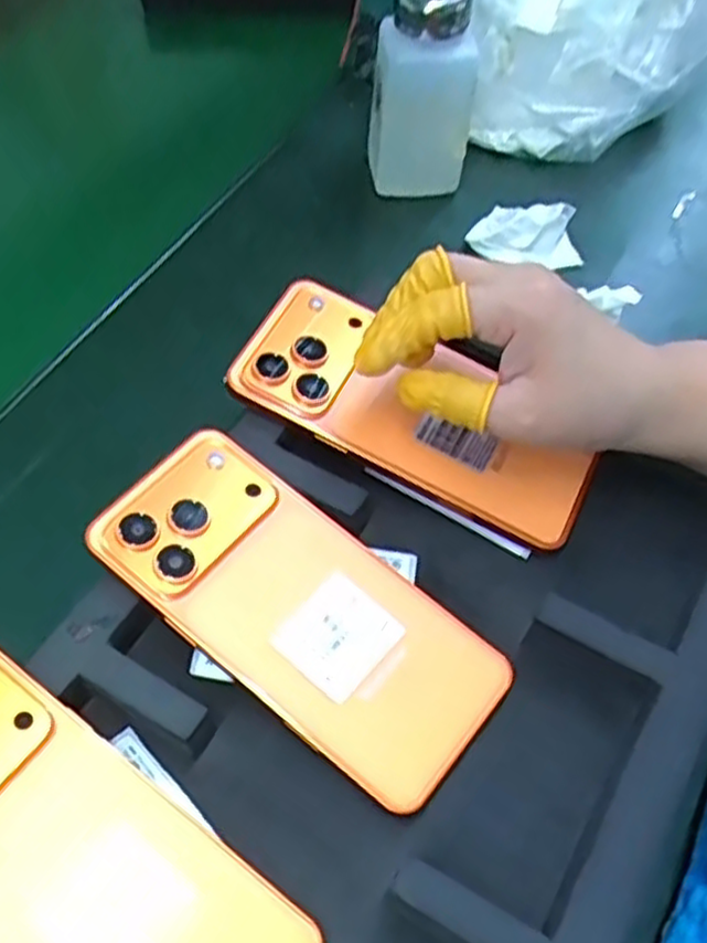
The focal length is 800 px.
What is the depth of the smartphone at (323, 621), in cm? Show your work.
Edges: (135, 485), (465, 750)
Actual size across the view ≈ 16.4 cm
Size in pixels = √((465 - 135)² + (750 - 485)²) = 423 px
Depth = focal length · actual size / size in pixels = 800 · 16.4 / 423 = 31.0 cm
